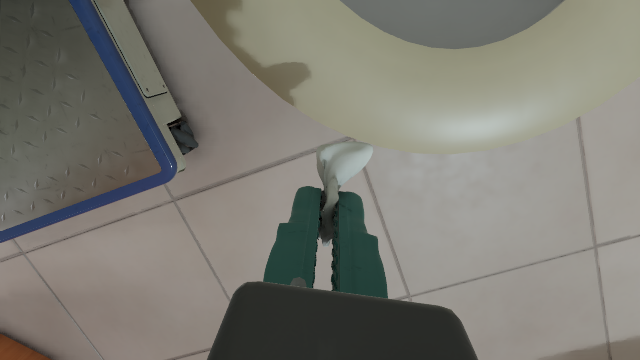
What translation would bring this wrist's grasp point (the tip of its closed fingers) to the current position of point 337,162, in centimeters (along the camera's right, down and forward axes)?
(0.4, -1.9, -1.2)

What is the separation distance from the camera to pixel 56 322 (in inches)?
32.77

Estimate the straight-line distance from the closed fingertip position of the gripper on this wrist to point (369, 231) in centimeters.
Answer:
55.7

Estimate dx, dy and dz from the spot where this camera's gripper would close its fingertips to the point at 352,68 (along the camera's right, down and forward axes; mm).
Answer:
(16, -79, 47)

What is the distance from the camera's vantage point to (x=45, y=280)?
0.792 metres

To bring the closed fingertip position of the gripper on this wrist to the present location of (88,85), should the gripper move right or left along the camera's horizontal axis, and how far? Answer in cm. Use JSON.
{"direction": "left", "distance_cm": 30.9}

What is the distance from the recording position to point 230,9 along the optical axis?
20.7 cm

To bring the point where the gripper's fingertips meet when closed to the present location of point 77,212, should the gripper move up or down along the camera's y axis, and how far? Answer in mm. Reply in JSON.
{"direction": "down", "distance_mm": 37}

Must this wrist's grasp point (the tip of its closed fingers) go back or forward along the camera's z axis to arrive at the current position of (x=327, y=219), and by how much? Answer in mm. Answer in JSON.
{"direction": "back", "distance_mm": 19}

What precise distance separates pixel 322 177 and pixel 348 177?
13mm

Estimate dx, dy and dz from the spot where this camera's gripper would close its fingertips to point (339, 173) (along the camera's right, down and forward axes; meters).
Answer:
(0.005, -0.015, -0.013)

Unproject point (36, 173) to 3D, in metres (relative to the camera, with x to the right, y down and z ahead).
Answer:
(-0.412, -0.009, 0.522)

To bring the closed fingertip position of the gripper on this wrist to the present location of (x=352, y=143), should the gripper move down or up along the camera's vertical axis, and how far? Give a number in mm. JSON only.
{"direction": "up", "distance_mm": 28}

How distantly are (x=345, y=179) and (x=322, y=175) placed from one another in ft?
0.039

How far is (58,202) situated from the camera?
1.763ft

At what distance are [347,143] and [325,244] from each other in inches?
1.79

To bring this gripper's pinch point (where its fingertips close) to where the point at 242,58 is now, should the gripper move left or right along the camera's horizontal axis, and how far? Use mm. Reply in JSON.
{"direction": "left", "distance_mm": 51}

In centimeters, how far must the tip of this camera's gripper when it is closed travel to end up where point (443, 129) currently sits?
10.4

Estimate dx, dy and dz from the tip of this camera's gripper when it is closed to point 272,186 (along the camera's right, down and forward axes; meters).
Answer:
(-0.094, 0.001, 0.517)

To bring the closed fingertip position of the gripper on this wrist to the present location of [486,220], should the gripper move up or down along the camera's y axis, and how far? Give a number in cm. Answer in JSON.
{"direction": "down", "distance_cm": 6.6}
